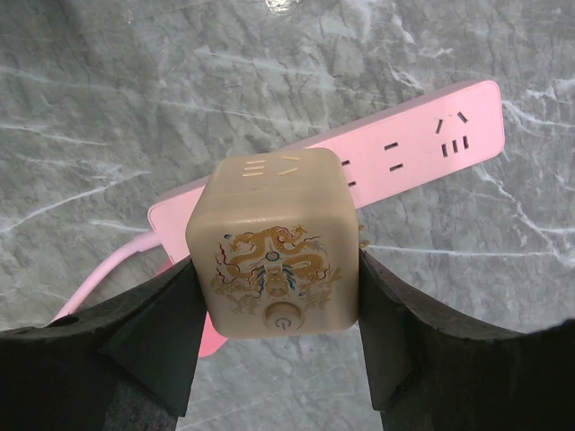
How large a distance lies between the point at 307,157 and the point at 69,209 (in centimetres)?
15.5

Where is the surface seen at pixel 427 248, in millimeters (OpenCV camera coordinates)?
(96, 25, 253)

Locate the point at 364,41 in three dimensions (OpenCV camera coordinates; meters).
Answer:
(0.039, -0.095, 0.195)

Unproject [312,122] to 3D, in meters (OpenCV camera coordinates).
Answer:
(0.011, -0.054, 0.208)

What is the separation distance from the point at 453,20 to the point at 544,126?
0.10 meters

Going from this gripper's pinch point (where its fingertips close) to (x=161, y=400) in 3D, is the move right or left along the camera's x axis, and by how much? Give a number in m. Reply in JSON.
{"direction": "left", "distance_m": 0.031}

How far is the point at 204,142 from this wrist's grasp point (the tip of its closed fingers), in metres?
0.09

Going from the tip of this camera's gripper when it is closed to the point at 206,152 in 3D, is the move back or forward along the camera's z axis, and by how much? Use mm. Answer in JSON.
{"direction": "forward", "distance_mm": 57}

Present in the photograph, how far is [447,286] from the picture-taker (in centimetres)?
27.0

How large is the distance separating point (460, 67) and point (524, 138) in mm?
69

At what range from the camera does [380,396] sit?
101 millimetres

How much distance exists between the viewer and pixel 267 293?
0.12m

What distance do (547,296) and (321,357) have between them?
193mm

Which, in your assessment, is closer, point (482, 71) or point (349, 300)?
point (349, 300)

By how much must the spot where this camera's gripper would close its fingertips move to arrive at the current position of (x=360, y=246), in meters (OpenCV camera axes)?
(0.050, 0.004, 0.091)

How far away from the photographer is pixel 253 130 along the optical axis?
205 mm

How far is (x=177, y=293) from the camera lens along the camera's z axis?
108mm

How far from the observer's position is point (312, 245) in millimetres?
114

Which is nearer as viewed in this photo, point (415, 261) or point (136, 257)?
point (136, 257)

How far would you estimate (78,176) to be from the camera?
0.662 feet

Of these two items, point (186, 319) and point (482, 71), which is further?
point (482, 71)

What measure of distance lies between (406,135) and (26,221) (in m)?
0.23

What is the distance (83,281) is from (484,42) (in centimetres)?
28.7

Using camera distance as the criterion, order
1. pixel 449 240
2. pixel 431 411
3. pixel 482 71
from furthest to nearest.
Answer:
pixel 449 240 > pixel 482 71 > pixel 431 411

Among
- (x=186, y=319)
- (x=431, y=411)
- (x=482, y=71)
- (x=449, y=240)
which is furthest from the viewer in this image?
(x=449, y=240)

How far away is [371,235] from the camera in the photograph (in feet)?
0.80

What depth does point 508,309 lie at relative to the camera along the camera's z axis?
28.8 cm
